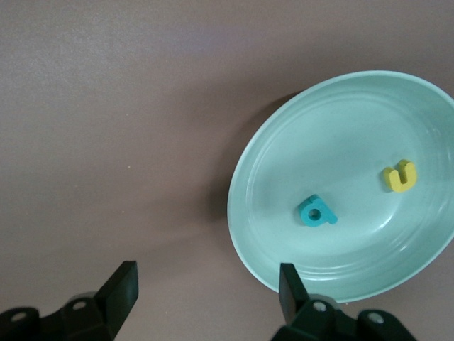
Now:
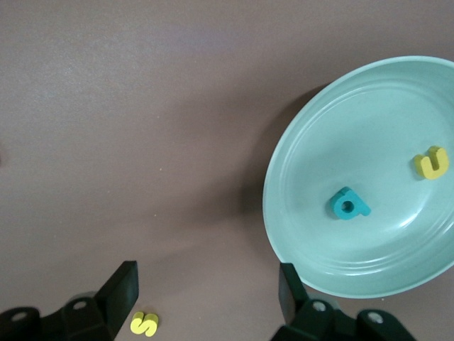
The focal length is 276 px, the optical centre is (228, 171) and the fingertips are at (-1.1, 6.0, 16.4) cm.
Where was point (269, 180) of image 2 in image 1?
[235, 184]
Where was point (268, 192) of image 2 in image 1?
[233, 196]
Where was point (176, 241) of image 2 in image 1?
[144, 238]
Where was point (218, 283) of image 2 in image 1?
[185, 281]
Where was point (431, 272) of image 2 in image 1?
[394, 280]
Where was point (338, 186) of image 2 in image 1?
[306, 193]
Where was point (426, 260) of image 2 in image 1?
[389, 269]
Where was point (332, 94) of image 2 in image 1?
[304, 102]
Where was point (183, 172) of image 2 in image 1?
[152, 171]
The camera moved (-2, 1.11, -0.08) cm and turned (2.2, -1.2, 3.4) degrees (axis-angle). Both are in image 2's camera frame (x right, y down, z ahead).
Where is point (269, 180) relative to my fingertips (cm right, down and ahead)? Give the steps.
Same point in image 1: (235, 184)
Lens distortion: small
Corrected for the turn = (235, 184) rotated by (-2.2, 1.2, -3.4) degrees = (242, 194)
Disparity in x = 242 - 269 = -27 px
Pixels from centre = 242 - 228 = 14 px
Depth = (focal length * move right - pixels from centre * move ahead) / disparity = (276 * (-2) - 14 * (-0.08)) / (-27) = (-552 - (-1.12)) / (-27) = -550.88 / (-27) = 20.4 cm
Right of the camera = (x - centre x) * depth / focal length = (269 - 228) * 20.4 / 276 = 3.0 cm
Down from the camera = (y - centre y) * depth / focal length = (180 - 171) * 20.4 / 276 = 0.7 cm
From the fingertips = (right, down, depth) - fingertips = (3.0, 0.7, 20.4) - (-1.1, 6.0, 16.4) = (4.1, -5.3, 4.0) cm
Between the fingers? no
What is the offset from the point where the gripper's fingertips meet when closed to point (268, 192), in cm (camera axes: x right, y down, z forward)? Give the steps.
Same point in image 1: (233, 196)
Lens distortion: small
Corrected for the turn = (233, 196) rotated by (-2.2, 1.2, -3.4) degrees = (241, 206)
Disparity in x = 241 - 268 = -27 px
Pixels from centre = 241 - 228 = 13 px
Depth = (focal length * move right - pixels from centre * move ahead) / disparity = (276 * (-2) - 13 * (-0.08)) / (-27) = (-552 - (-1.04)) / (-27) = -550.96 / (-27) = 20.4 cm
Right of the camera = (x - centre x) * depth / focal length = (268 - 228) * 20.4 / 276 = 3.0 cm
Down from the camera = (y - centre y) * depth / focal length = (192 - 171) * 20.4 / 276 = 1.6 cm
From the fingertips = (right, down, depth) - fingertips = (3.0, 1.6, 20.4) - (-1.1, 6.0, 16.4) = (4.1, -4.4, 4.0) cm
Between the fingers? no
